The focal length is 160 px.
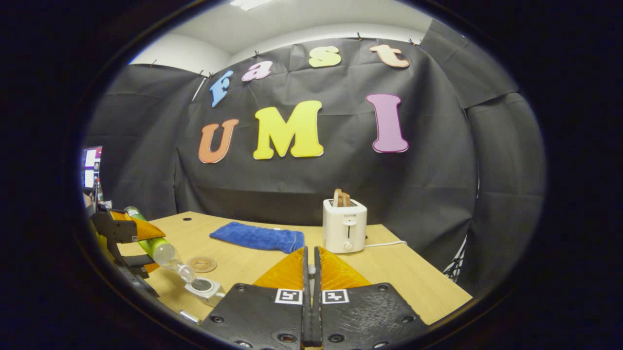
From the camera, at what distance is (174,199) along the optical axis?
2.847 ft

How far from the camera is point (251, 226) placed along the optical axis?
2.221 feet

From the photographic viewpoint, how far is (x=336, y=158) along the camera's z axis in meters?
0.644

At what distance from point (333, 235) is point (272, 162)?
1.550 feet

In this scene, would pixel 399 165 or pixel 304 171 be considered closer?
pixel 399 165

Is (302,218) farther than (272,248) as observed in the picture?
Yes

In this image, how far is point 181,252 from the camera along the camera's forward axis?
1.222 ft

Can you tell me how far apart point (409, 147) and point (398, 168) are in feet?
0.370

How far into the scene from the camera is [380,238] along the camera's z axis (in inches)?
21.21

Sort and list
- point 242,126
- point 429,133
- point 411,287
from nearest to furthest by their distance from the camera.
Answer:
point 411,287 → point 429,133 → point 242,126

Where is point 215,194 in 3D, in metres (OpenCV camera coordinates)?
(-0.536, 0.029, 0.831)

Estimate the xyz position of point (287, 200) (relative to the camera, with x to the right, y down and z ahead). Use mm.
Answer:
(-89, 53, 729)

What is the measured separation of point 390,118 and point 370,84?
0.227 meters

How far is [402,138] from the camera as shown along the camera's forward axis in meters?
0.531

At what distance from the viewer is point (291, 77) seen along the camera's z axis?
66.8 cm

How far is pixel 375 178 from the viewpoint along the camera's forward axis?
2.034 ft

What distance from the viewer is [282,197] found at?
2.404 feet

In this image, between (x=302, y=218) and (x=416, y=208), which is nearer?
(x=416, y=208)

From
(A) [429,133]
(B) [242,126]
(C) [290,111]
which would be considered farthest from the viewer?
(B) [242,126]

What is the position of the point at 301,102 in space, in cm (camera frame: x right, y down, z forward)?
(-3.0, -47.0, 66.2)

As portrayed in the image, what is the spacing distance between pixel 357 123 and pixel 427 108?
36.5 centimetres

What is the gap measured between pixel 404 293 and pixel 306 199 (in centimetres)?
56.8

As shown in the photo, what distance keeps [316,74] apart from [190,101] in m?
1.017
